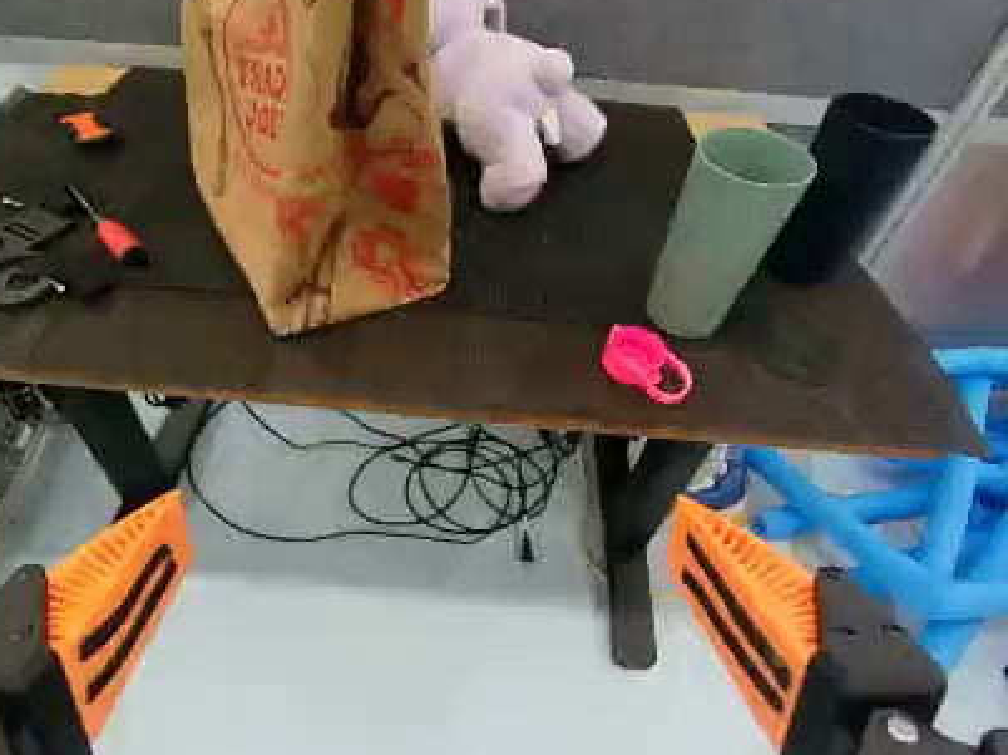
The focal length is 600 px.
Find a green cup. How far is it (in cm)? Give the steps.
Location: (725, 239)
Edge pixels: (678, 203), (763, 256)
Size in the image = √((763 - 678)² + (256 - 203)²) = 100 px
True size ≈ 8.0 cm
Distance = focal length × true size / size in the image = 600 × 8.0 / 100 = 48.0 cm
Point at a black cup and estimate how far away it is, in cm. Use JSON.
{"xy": [848, 189], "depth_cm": 54.3}
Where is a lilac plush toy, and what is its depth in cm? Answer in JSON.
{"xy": [507, 99], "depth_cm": 65.2}
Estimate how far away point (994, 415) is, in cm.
121.4
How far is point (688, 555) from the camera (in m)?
0.17
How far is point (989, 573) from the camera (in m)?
0.96
